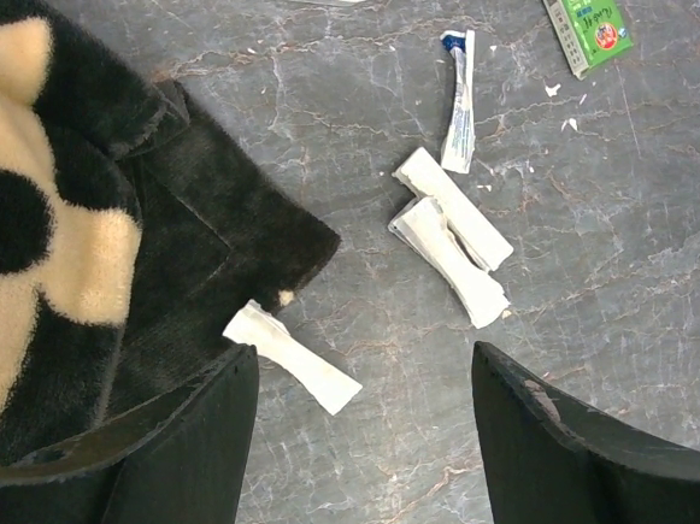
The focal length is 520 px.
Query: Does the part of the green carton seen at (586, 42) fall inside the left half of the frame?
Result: no
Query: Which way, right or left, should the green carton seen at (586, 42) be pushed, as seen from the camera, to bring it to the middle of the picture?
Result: left
